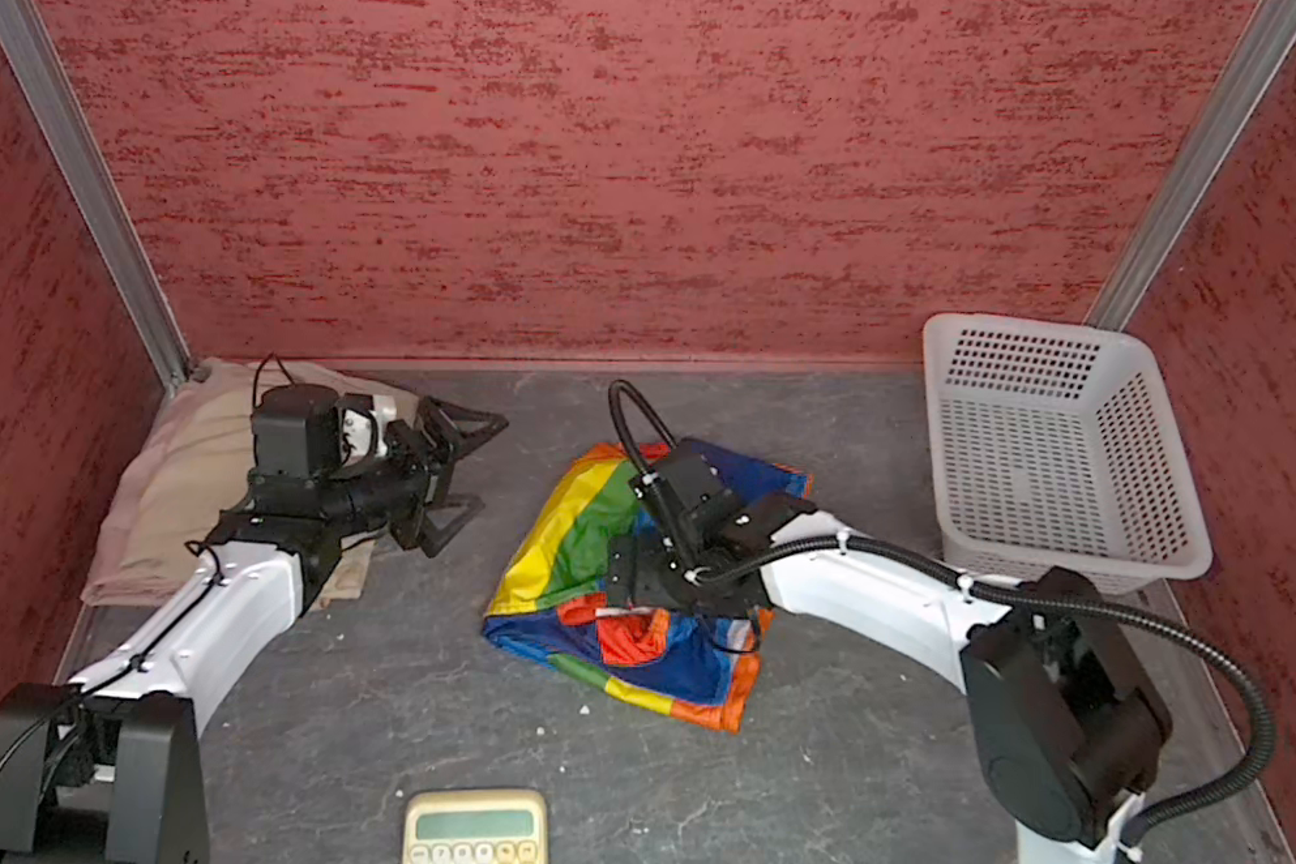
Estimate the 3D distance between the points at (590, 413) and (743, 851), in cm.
56.4
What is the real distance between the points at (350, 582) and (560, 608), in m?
0.237
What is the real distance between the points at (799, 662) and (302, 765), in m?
0.504
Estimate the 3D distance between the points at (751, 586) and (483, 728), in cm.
35.9
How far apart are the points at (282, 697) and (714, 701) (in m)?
0.428
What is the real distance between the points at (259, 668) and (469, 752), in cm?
23.8
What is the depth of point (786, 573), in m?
0.660
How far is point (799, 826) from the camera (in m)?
0.867
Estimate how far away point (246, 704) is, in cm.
93.9
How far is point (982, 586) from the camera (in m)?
0.550
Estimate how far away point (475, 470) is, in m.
1.138
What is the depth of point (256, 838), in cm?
85.8
